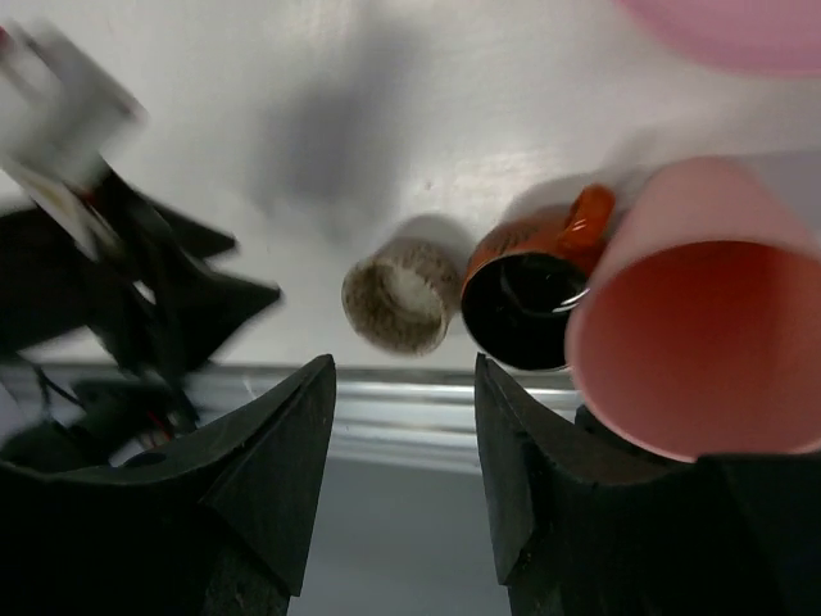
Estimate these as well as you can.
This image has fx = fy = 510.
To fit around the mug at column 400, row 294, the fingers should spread seven centimetres.
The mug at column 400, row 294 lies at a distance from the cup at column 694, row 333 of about nineteen centimetres.
